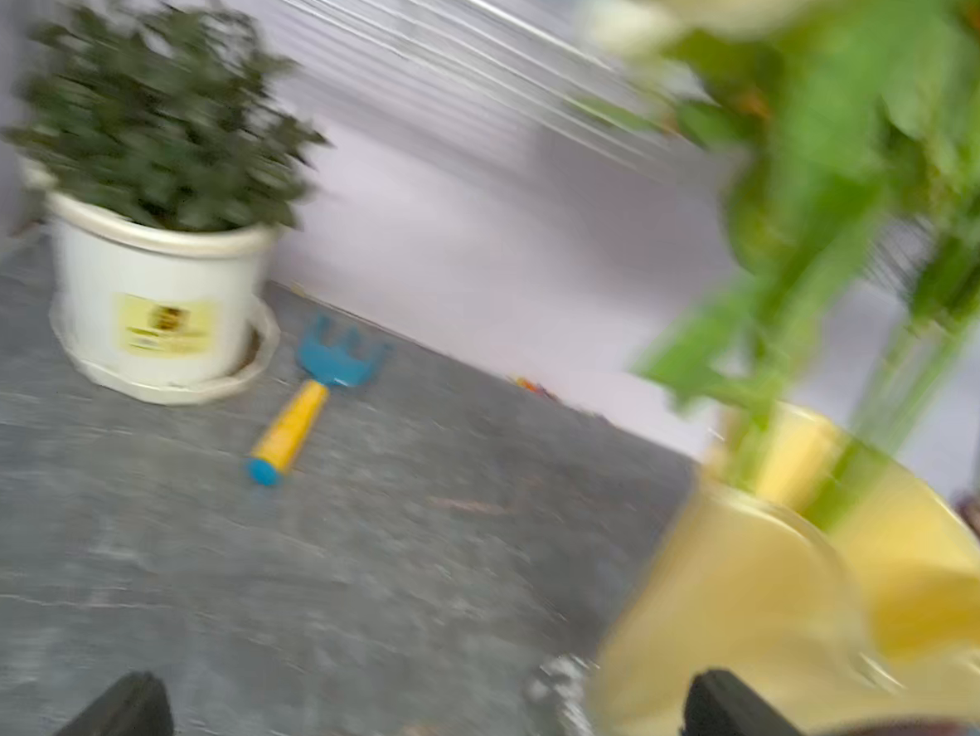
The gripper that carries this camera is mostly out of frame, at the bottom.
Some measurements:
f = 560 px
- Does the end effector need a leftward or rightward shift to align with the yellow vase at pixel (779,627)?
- right
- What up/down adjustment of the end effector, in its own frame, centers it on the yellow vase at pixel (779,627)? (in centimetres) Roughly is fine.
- down 9 cm
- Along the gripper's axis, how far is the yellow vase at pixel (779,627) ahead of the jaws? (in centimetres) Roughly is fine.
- about 9 cm
